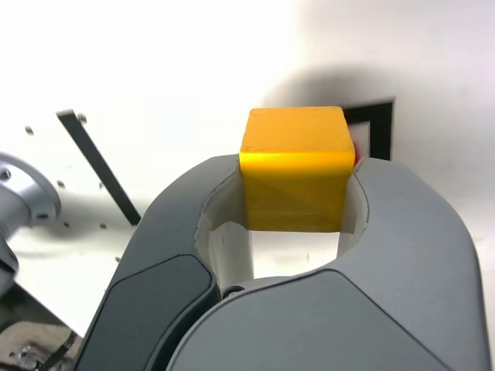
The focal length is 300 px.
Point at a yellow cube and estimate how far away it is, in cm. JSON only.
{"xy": [294, 166], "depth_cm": 10.2}
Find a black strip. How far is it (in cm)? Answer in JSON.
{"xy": [97, 166], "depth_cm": 31.0}
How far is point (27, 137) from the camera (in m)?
0.298
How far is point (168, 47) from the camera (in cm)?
22.6
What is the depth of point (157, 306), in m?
0.065
